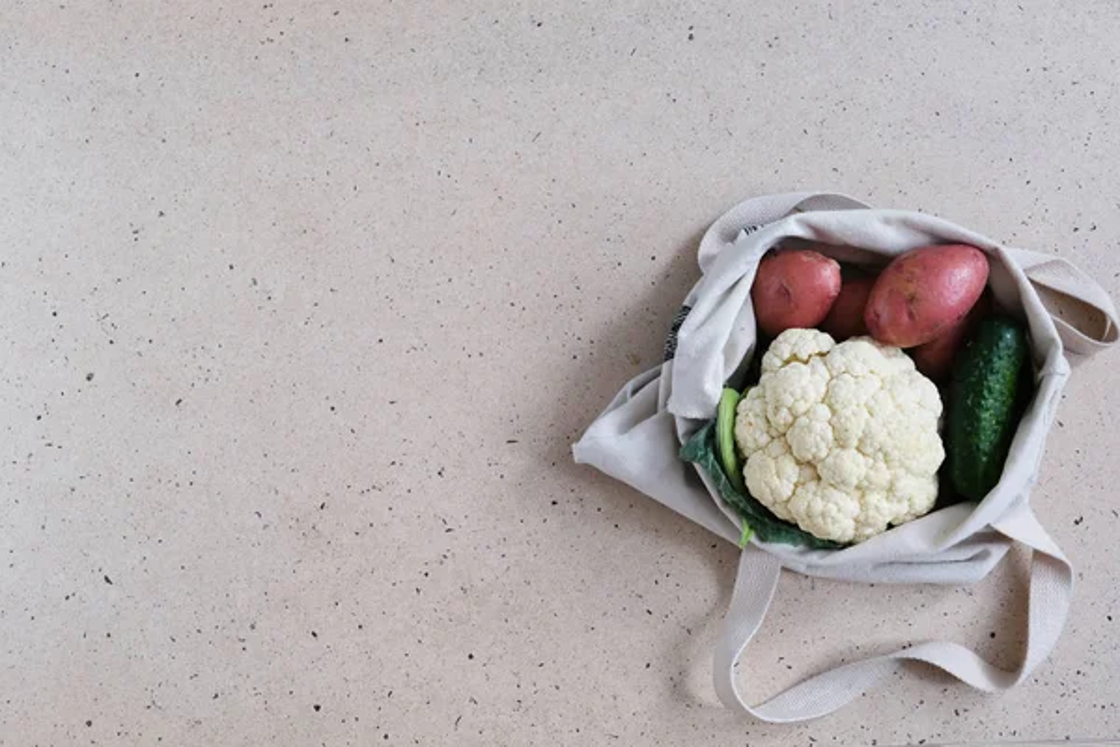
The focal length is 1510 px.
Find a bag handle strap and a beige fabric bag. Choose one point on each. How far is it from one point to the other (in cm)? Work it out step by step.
Bag handle strap: at (887, 665), depth ≈ 113.3 cm
Beige fabric bag: at (902, 548), depth ≈ 107.3 cm
Offset in the image plane ≈ 9.5 cm
Depth offset = 113.3 − 107.3 = 6.0 cm
Distance = √(offset in the image plane² + depth offset²) = √(9.5² + 6.0²) = 11.2 cm
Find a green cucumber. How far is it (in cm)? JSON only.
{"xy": [986, 404], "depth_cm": 105.8}
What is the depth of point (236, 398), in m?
1.162
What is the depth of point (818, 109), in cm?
116.6
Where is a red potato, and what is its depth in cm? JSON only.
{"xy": [924, 294], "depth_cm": 105.0}
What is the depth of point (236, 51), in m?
1.183
